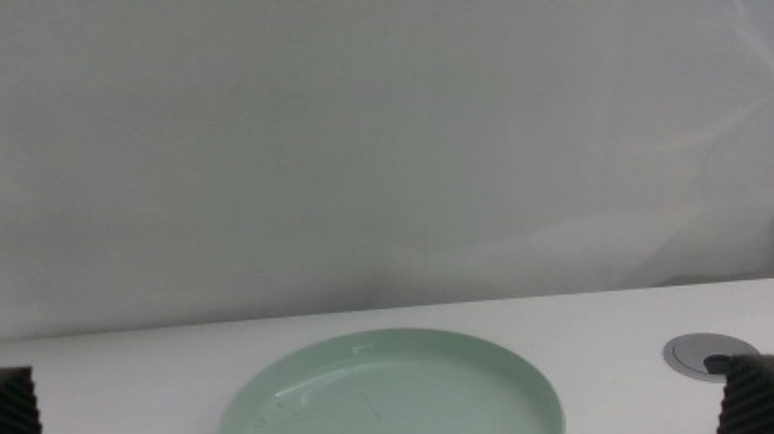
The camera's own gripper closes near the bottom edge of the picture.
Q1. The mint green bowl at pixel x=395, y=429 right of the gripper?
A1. Yes

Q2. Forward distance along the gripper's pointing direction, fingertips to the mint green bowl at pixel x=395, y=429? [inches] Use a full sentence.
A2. The mint green bowl at pixel x=395, y=429 lies ahead of the gripper tips, along the gripper axis, by 11.3 in.

